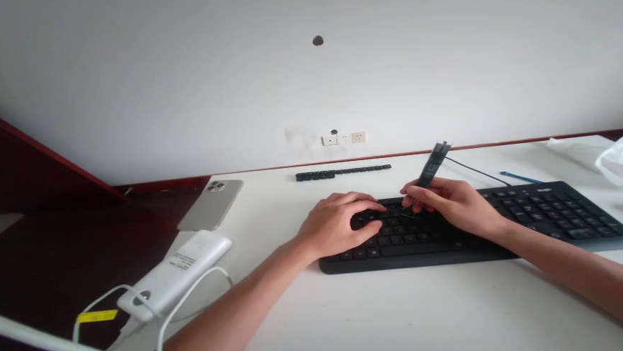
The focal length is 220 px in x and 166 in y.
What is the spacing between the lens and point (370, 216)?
358 millimetres

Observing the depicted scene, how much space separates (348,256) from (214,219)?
0.27 metres

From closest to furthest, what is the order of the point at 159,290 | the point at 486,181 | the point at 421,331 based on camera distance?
the point at 421,331 < the point at 159,290 < the point at 486,181

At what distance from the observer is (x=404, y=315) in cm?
23.8

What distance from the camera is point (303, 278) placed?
295 mm

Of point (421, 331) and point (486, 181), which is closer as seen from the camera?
point (421, 331)

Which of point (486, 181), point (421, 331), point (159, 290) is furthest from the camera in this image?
point (486, 181)

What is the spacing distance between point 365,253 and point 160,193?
202.7 cm

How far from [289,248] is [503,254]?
283 mm

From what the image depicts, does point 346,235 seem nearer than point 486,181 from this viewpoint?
Yes

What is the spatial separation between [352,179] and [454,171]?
0.20m

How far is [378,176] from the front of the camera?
0.45 m

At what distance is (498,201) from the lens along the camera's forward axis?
332 millimetres

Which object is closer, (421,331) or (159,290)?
(421,331)

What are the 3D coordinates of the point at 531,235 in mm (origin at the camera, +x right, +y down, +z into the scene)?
(248, 89, 224)

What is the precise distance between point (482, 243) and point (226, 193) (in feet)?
1.54

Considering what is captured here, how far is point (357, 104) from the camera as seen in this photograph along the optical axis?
1.22 m

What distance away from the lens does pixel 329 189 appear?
1.463 ft

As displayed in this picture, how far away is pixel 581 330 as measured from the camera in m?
0.19

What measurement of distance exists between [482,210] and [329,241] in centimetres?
19.7

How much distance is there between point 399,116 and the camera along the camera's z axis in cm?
124.1

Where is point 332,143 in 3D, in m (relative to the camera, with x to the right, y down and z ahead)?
(0.133, -0.250, 1.352)

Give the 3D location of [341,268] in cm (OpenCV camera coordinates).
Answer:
(4.2, 17.0, 29.5)
